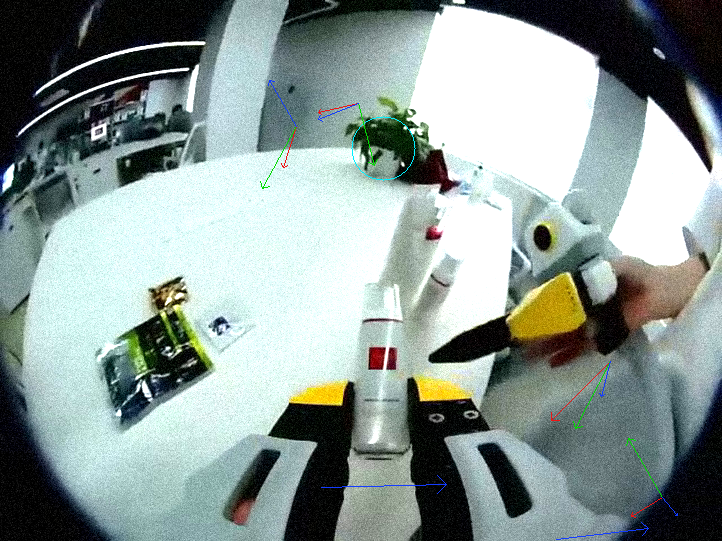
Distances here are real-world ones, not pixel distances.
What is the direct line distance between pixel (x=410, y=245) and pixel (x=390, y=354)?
approx. 0.153 metres
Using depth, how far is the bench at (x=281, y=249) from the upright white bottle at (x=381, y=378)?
approx. 0.350 metres
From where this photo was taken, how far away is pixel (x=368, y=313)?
approx. 0.140 metres
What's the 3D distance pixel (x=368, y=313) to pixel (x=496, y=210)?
approx. 1.212 metres
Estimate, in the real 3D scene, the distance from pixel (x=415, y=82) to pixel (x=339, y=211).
approx. 2.266 metres
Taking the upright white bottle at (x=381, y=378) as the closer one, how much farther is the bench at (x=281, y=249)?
approx. 0.299 metres
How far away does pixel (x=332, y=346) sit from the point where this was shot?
approx. 0.276 metres
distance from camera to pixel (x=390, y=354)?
approx. 0.119 metres
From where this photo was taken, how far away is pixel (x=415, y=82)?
approx. 1.867 metres
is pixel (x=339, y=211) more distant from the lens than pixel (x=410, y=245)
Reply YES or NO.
YES
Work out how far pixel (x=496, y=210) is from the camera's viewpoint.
approx. 1.084 metres
